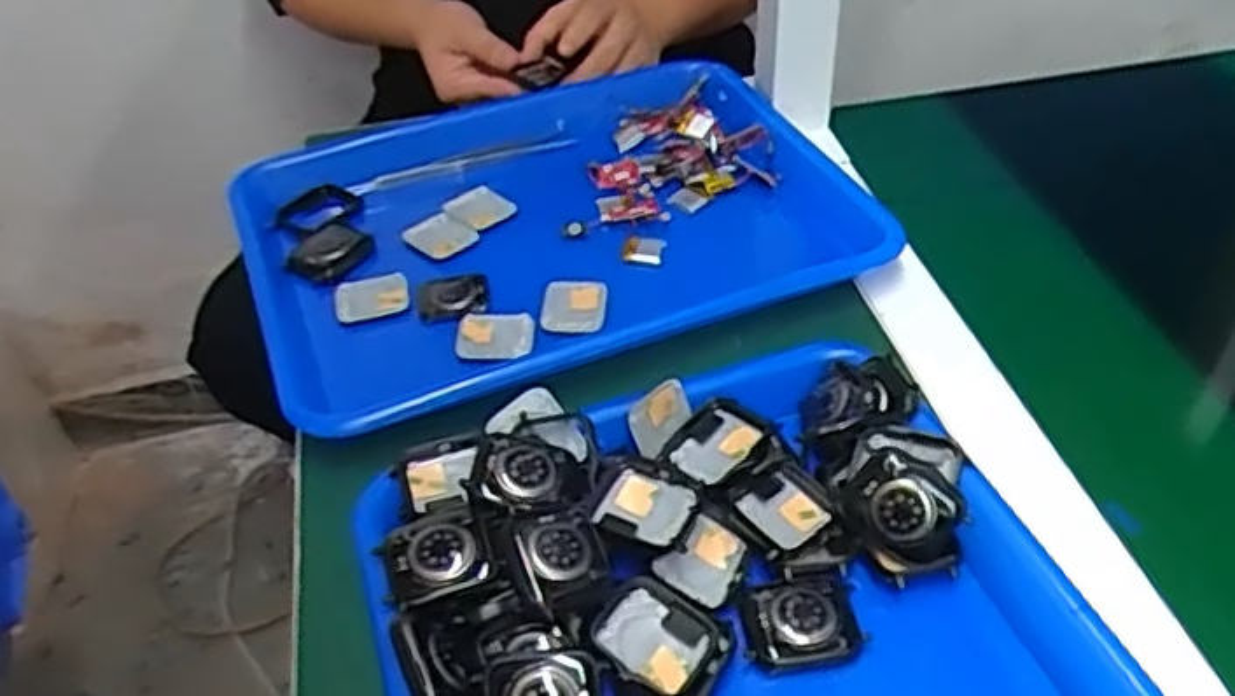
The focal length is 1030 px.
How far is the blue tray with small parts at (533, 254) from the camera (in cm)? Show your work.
Edge pixels: (270, 394), (893, 216)
Physical size ≈ 39.0 cm
Size in the image = √((893 − 270)² + (394 − 216)²) = 648 px
Distance from the camera = focal length × physical size / size in the image = 1030 × 39.0 / 648 = 62.0 cm
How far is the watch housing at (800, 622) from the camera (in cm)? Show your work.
Edge pixels: (745, 637), (852, 610)
Physical size ≈ 4.3 cm
Size in the image = √((852 − 745)² + (637 − 610)²) = 110 px
Distance from the camera = focal length × physical size / size in the image = 1030 × 4.3 / 110 = 40.3 cm
